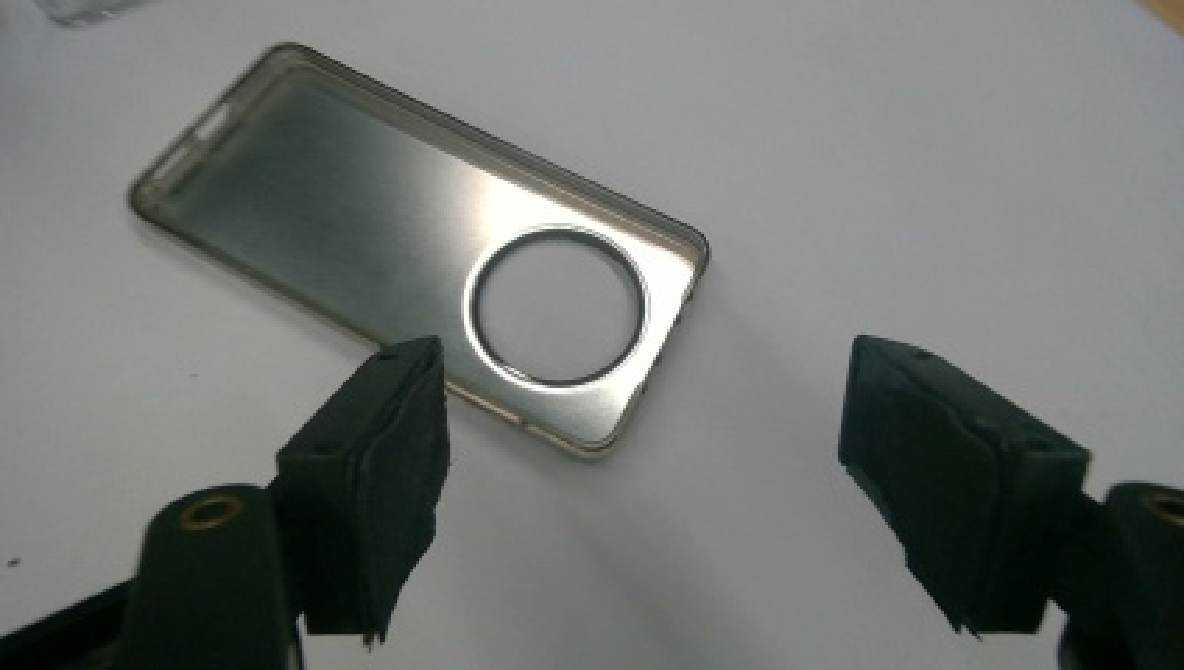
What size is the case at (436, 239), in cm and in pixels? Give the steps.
Real size ≈ 17.2 cm
Opposite edges: (200, 117), (656, 353)
Apparent size = √((656 - 200)² + (353 - 117)²) = 513 px
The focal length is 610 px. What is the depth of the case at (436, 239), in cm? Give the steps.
Depth = focal length · real size / apparent size = 610 · 17.2 / 513 = 20.5 cm
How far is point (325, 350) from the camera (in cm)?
17.9
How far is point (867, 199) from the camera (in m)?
0.215
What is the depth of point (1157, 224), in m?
0.222
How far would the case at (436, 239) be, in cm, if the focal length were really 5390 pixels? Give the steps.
Depth = focal length · real size / apparent size = 5390 · 17.2 / 513 = 180.7 cm
